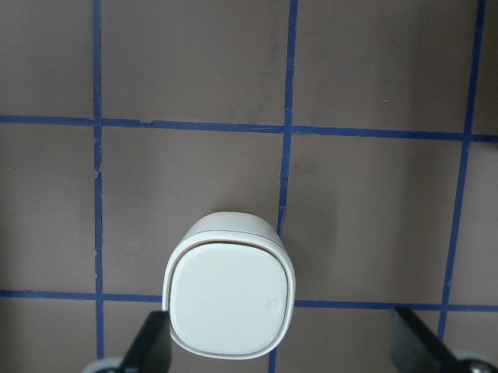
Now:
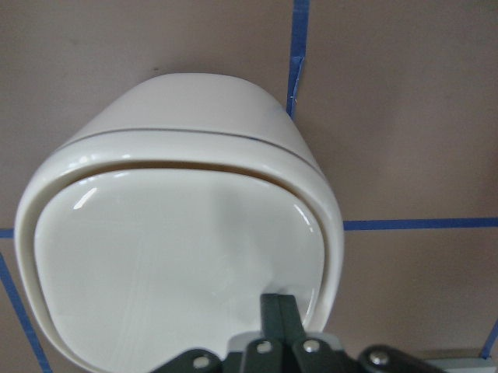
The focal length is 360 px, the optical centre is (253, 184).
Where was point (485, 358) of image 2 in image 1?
out of view
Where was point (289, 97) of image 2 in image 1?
[278, 226]
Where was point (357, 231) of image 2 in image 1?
[320, 308]
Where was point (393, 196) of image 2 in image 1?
[339, 285]
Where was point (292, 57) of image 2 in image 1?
[279, 206]
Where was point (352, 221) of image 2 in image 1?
[317, 300]
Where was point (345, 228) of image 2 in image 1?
[313, 305]
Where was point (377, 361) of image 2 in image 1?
on the gripper
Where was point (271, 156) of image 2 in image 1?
[265, 241]
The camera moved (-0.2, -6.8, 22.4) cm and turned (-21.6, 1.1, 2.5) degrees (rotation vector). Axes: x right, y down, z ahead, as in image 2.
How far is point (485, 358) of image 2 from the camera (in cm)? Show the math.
In image 1: out of view, so can't triangulate
Depth by eye: about 40.6 cm
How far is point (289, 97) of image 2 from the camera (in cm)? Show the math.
In image 1: (278, 226)
Lens distortion: small
Corrected for the turn = (278, 226) rotated by (21.6, -1.1, -2.5) degrees = (270, 87)
Disparity in x = 270 - 289 = -19 px
Pixels from centre = 270 - 253 = 17 px
Depth = (focal length * move right - pixels from centre * move ahead) / disparity = (360 * (-0.2) - 17 * 22.4) / (-19) = (-72 - 380.8) / (-19) = -452.8 / (-19) = 23.8 cm
